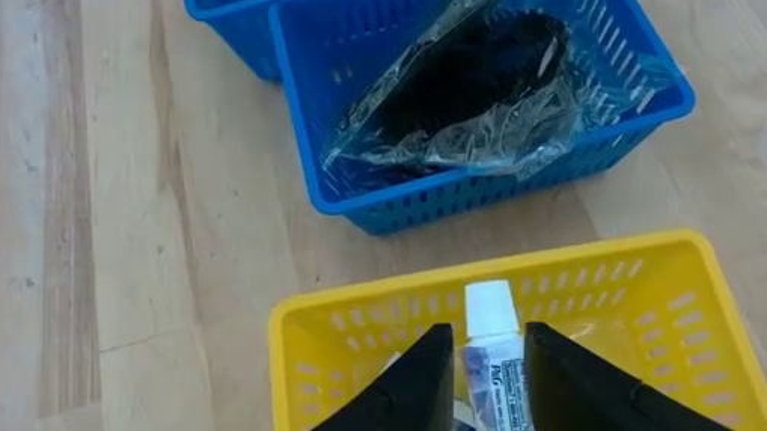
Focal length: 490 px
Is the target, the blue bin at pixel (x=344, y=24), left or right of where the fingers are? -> left
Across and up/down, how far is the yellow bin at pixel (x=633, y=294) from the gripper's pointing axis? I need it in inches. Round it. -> 3 in to the right, 1 in down
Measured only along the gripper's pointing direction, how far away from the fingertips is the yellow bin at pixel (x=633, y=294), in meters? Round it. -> ~0.08 m
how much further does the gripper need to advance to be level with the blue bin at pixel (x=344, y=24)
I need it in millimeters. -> ~159 mm
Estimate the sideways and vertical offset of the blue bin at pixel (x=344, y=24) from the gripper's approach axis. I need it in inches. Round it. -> 2 in to the left, 3 in up
